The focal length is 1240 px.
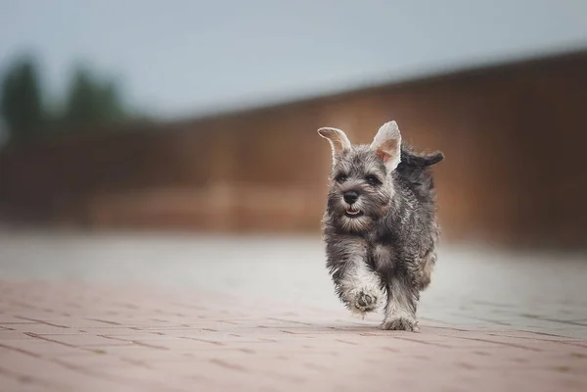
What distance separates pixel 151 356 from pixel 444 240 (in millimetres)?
16566

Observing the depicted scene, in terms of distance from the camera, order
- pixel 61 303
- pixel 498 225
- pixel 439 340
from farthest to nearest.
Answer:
1. pixel 498 225
2. pixel 61 303
3. pixel 439 340

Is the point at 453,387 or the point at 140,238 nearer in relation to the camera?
the point at 453,387

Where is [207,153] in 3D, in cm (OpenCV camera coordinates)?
(-215, -107, 3106)

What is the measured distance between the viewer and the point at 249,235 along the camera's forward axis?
1118 inches

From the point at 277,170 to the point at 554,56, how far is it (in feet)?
32.9

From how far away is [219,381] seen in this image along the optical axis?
4.34 meters

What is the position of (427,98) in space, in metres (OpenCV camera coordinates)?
(2.40, -1.75, 22.25)

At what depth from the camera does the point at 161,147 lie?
1312 inches

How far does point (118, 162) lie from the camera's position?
3556 centimetres

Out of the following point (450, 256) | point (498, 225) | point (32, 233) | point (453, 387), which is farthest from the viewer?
point (32, 233)

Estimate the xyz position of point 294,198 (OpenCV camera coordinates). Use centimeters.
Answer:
(3, 5, 2717)

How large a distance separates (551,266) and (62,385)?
1076 centimetres

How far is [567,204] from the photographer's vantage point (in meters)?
18.7

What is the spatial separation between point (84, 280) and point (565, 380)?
759cm

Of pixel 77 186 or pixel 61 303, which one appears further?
pixel 77 186

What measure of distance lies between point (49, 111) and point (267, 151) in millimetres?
33881

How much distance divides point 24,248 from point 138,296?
12346 millimetres

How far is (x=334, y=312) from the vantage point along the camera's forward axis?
8.14m

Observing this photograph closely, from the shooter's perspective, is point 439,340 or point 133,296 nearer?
point 439,340

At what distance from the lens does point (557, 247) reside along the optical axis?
61.0 feet

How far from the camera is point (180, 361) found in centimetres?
491

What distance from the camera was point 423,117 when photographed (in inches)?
878
